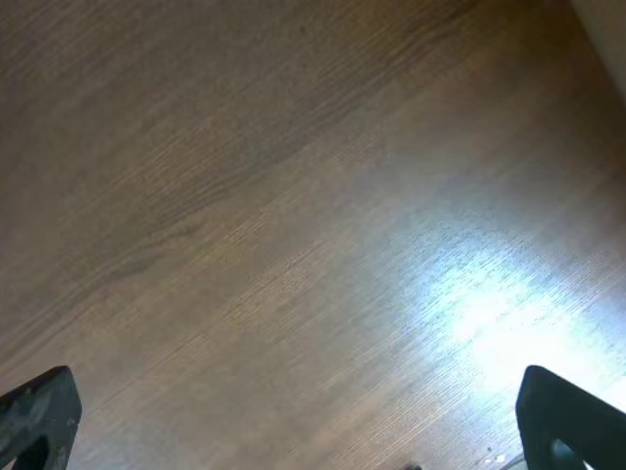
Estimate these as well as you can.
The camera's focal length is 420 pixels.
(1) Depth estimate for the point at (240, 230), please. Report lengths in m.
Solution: ~0.361 m
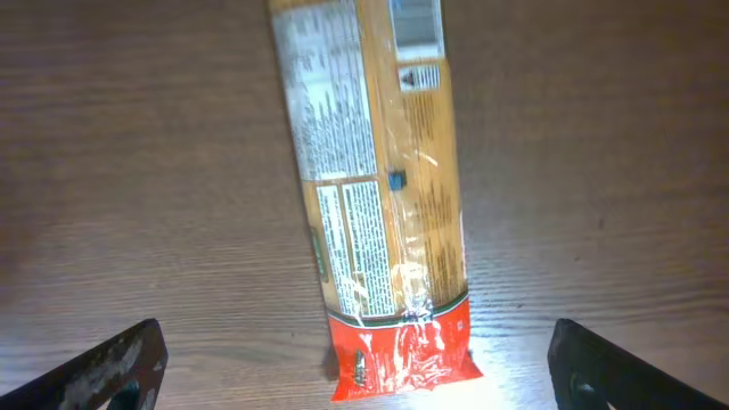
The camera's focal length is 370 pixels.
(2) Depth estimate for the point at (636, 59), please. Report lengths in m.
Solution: ~0.210 m
